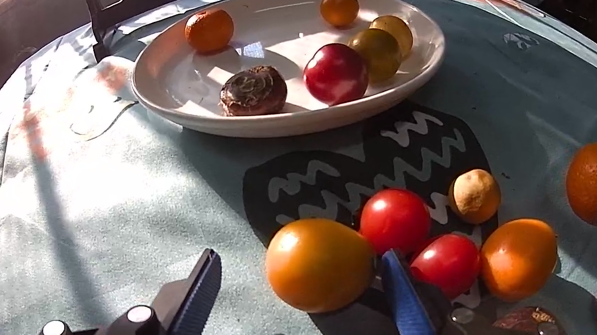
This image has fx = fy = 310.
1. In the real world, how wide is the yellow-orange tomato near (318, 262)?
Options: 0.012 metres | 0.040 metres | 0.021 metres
0.040 metres
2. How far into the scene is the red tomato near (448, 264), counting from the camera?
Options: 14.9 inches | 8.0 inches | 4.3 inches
4.3 inches
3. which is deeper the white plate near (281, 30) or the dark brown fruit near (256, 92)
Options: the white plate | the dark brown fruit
the white plate
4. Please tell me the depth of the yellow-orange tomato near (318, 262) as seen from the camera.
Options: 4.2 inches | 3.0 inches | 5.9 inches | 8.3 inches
4.2 inches
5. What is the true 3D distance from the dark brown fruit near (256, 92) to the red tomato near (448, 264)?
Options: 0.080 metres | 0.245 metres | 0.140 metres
0.140 metres
